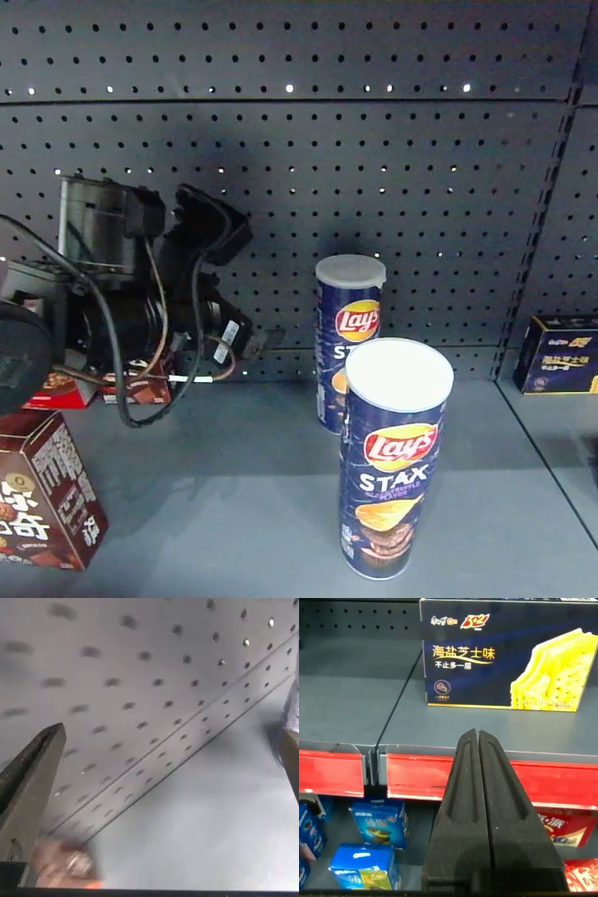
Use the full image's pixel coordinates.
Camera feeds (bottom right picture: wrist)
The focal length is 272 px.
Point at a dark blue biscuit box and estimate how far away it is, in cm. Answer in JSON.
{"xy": [514, 654], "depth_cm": 26.0}
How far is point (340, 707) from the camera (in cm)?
29.6
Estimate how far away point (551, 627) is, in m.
0.242
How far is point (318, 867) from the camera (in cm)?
56.1
